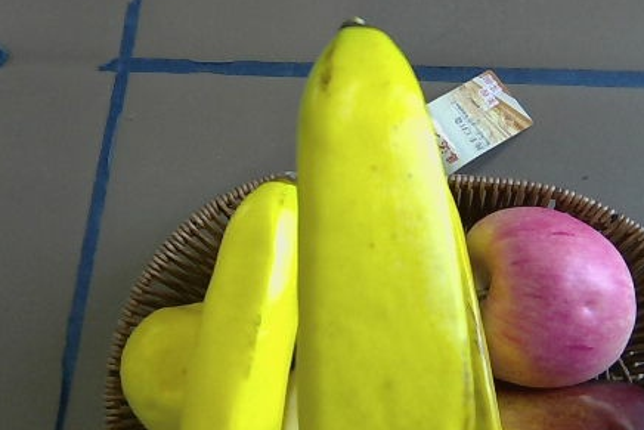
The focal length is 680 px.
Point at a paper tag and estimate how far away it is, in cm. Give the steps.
Pixel: (477, 115)
Endpoints: (455, 89), (490, 148)
Apparent size = √((490 - 455)² + (148 - 89)²) = 69 px
True size ≈ 4.2 cm
Distance = focal length · true size / apparent size = 680 · 4.2 / 69 = 41.4 cm
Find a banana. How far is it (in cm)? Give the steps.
Pixel: (383, 350)
Endpoints: (298, 284), (459, 276)
Apparent size = √((459 - 298)² + (284 - 276)²) = 161 px
True size ≈ 2.8 cm
Distance = focal length · true size / apparent size = 680 · 2.8 / 161 = 11.8 cm
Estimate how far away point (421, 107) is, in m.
0.125
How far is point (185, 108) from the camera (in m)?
0.438
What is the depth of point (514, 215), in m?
0.317
